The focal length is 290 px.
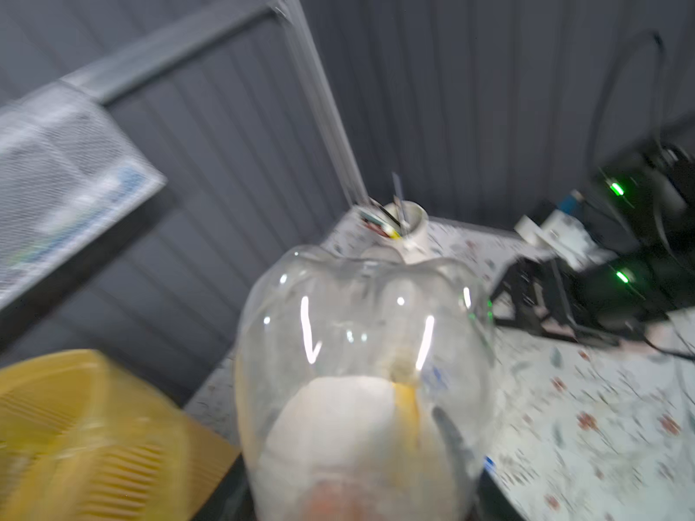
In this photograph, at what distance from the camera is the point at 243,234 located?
620mm

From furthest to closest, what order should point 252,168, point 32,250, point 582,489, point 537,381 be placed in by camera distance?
point 252,168 → point 537,381 → point 32,250 → point 582,489

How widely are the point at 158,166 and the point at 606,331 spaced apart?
24.34 inches

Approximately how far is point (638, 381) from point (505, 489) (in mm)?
210

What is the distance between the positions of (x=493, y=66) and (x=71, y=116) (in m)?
0.565

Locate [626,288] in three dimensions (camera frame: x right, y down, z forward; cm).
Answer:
(23.1, 2.2, 23.6)

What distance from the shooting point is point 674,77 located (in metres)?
0.326

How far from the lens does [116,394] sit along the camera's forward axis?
24.5 cm

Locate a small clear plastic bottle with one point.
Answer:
[366, 343]

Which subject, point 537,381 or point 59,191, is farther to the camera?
point 537,381

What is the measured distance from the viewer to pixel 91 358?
0.280 metres

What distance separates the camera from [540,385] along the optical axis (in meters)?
0.391

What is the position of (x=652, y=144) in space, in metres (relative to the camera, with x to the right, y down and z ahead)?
(0.209, -0.074, 0.195)

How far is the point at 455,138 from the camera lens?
1.784 ft

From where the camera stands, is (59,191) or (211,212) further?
(211,212)

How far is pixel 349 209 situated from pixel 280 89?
340 mm

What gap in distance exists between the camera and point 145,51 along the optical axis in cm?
42.3

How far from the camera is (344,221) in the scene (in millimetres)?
781
